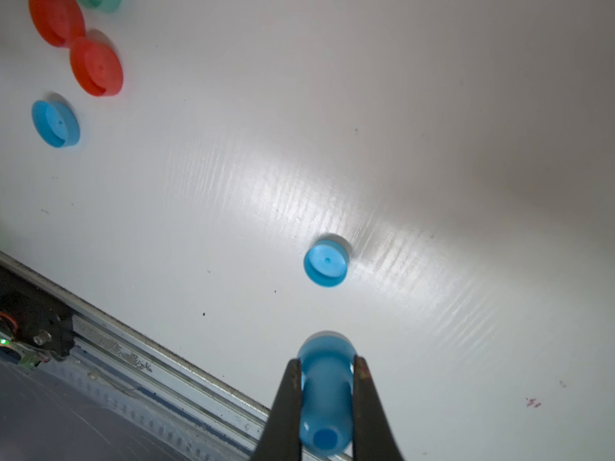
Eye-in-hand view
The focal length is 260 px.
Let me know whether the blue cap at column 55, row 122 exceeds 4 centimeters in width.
No
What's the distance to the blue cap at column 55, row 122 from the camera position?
I'd estimate 16.2 centimeters.
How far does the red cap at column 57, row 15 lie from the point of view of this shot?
The red cap at column 57, row 15 sits about 13.8 centimeters away.
